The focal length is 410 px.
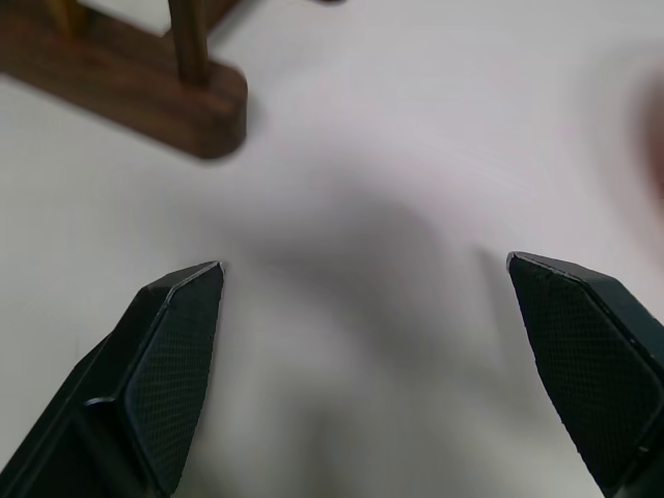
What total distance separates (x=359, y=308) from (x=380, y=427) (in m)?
0.03

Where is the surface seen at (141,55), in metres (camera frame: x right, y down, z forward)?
(-0.052, -0.054, 0.114)

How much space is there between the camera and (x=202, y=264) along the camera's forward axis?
0.10 metres

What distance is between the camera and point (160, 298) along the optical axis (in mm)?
72

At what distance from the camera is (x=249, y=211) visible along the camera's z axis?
114 mm

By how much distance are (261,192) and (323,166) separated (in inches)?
0.84

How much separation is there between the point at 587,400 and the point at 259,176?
0.309 feet

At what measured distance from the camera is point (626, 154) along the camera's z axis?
0.508ft

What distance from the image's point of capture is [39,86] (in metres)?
0.12

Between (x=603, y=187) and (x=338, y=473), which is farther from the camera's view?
(x=603, y=187)

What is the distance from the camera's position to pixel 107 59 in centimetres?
11.2

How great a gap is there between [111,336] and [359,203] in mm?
77

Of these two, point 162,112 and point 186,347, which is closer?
point 186,347

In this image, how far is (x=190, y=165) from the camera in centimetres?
11.7

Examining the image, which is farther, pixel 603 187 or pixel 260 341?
pixel 603 187

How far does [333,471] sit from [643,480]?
0.06 m

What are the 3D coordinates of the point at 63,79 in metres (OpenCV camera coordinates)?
(-0.074, -0.047, 0.113)

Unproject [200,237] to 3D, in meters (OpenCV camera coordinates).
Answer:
(-0.033, -0.003, 0.108)

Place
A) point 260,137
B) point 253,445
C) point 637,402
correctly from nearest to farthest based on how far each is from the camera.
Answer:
point 637,402
point 253,445
point 260,137

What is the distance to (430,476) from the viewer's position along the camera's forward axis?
0.298ft

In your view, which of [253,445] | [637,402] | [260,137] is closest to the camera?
[637,402]

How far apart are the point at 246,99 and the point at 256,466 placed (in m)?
0.10

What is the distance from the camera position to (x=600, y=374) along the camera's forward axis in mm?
67
